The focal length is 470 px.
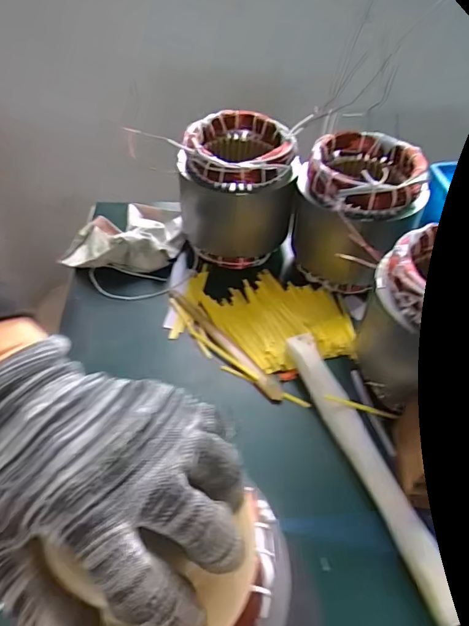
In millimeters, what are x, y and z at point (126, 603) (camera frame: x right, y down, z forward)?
(-37, 99, 160)

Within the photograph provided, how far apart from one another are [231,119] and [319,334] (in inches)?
12.51

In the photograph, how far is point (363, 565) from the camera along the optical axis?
410 millimetres

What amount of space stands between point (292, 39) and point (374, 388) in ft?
3.532

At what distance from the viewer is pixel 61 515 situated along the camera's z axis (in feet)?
0.566

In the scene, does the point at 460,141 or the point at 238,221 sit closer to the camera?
the point at 238,221

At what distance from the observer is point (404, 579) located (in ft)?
1.311

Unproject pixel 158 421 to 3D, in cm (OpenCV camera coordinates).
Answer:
(-3.2, 4.6, 20.0)

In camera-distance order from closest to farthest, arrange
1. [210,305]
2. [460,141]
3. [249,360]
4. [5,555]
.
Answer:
1. [5,555]
2. [249,360]
3. [210,305]
4. [460,141]

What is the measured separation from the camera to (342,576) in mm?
405

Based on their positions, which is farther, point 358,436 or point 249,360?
point 249,360

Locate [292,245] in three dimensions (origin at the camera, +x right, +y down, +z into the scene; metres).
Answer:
(0.083, -0.096, 0.676)

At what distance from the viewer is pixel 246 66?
4.494 ft

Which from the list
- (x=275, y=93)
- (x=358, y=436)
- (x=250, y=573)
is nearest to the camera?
(x=250, y=573)

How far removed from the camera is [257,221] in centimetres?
60.4

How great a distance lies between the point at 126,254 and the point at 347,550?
1.433ft

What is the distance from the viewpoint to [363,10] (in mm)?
1090

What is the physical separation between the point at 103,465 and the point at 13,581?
5.6 cm

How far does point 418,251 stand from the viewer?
478mm

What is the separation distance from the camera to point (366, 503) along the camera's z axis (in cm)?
44.4

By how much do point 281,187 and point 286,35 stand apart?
853 mm

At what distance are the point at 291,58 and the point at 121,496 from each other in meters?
1.394
